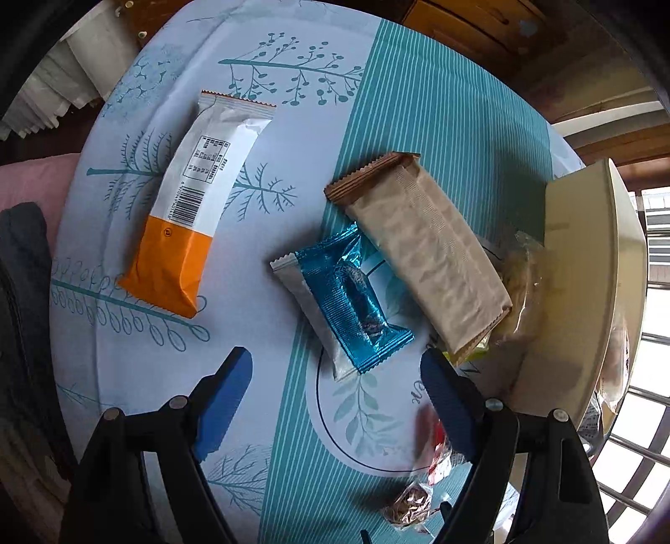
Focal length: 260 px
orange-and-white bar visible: Yes
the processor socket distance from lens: Not found
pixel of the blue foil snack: column 350, row 299
